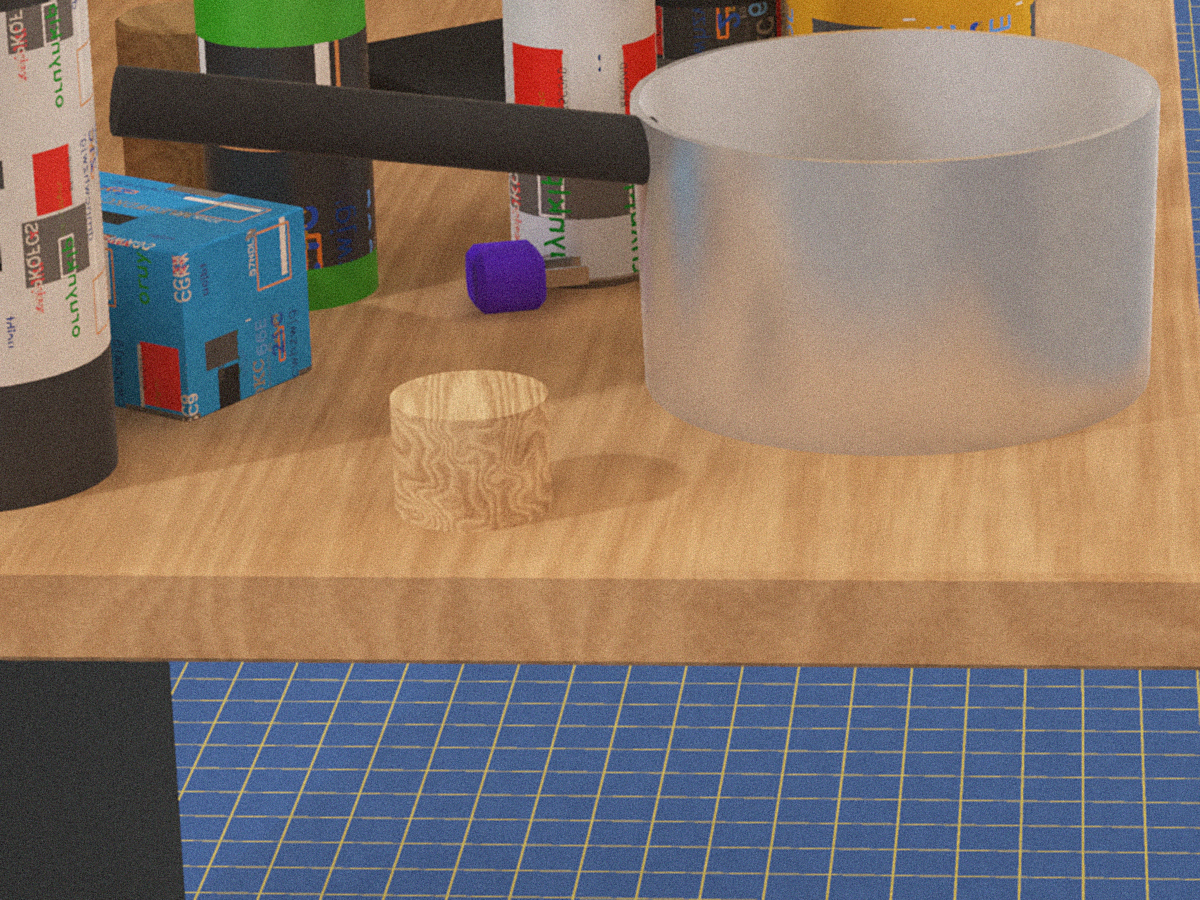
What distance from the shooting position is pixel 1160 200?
1.671m

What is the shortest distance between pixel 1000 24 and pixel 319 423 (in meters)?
0.290

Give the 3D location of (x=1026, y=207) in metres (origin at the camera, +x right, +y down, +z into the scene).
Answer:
(0.131, -0.074, 1.391)

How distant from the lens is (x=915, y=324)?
4.580 feet

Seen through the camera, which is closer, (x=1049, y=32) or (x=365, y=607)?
(x=365, y=607)

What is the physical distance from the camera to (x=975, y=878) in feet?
10.904

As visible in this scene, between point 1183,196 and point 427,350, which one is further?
point 1183,196

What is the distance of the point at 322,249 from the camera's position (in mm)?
1568

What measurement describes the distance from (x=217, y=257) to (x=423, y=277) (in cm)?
16.0

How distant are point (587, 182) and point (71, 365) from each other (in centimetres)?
25.0

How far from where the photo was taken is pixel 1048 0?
1.971 m

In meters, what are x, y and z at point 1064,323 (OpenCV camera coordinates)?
(0.145, -0.039, 1.412)

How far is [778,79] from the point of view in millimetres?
1532

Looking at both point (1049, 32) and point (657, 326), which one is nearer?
point (657, 326)

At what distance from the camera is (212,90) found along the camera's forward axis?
4.584 feet

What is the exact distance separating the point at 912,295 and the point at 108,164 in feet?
1.554

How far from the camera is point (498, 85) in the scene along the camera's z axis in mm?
1821
